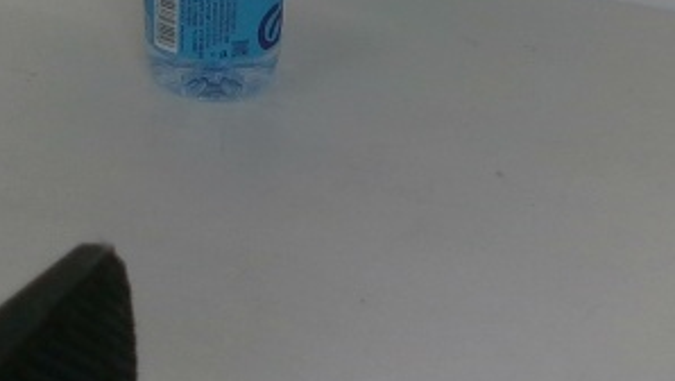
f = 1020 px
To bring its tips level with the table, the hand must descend 17.5 cm.
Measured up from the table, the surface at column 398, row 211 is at 0.0 cm.
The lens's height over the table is 25.6 cm.
